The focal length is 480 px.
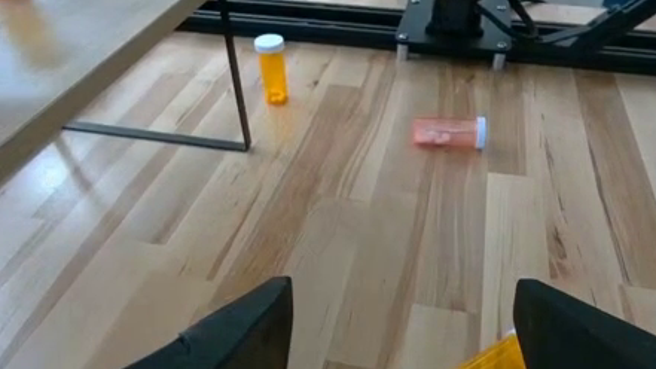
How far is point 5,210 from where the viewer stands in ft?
1.29

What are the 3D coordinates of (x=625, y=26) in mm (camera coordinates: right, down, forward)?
(307, -164, 481)

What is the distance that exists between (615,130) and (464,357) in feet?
0.96

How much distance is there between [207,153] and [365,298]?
208 millimetres

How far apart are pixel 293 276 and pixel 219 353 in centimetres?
25.9

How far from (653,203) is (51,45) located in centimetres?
41.7

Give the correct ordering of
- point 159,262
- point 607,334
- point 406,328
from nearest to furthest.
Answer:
point 607,334 < point 406,328 < point 159,262

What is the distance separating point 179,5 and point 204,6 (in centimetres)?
35.6

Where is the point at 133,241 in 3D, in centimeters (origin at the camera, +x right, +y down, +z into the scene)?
(-14.0, 4.2, 35.9)

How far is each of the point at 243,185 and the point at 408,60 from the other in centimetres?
26.3

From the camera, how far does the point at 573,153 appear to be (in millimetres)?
409

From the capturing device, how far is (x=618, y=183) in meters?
0.38

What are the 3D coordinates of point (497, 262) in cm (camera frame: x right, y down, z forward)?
(11.8, 5.4, 32.3)

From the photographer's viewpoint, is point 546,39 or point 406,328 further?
point 546,39

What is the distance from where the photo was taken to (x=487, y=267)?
0.32 metres

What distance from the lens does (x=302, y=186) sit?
395 mm

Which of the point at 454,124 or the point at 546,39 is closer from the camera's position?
the point at 454,124

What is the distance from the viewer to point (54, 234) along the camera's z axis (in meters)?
0.37

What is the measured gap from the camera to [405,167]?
1.335ft

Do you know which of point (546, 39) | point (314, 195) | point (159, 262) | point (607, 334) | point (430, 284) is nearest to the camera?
point (607, 334)

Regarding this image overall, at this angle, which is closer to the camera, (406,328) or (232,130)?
(406,328)

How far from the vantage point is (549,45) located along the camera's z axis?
1.700ft

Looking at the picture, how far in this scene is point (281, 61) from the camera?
1.546 ft
